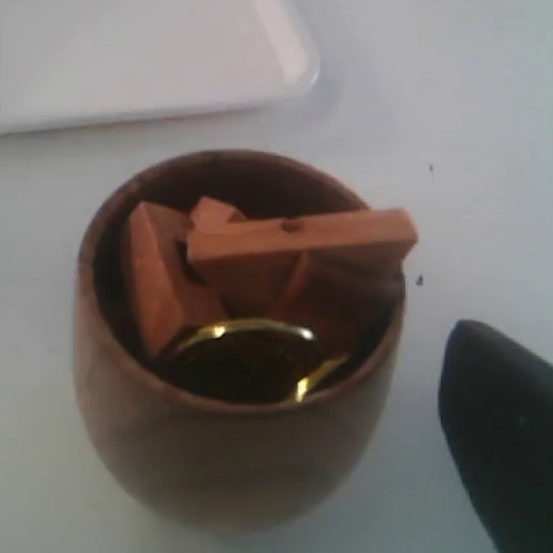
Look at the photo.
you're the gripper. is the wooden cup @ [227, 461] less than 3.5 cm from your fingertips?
yes

